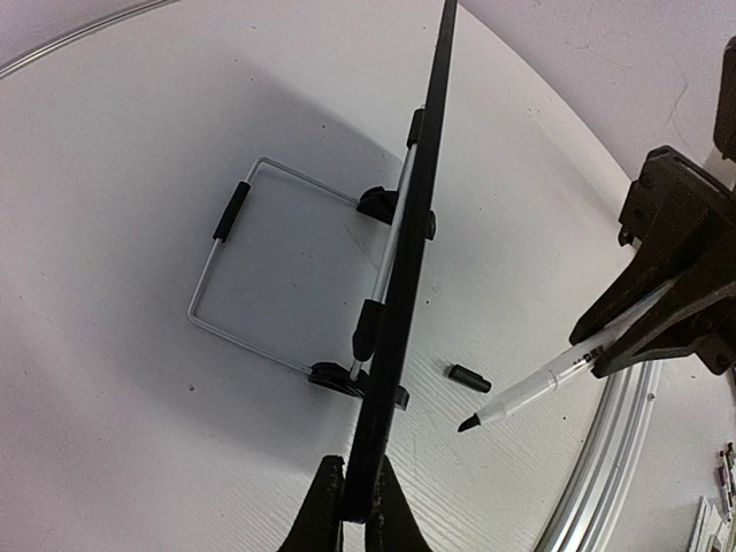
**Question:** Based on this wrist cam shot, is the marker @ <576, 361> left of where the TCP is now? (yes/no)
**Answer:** no

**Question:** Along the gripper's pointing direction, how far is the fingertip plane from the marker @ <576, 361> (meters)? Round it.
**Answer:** ~0.03 m

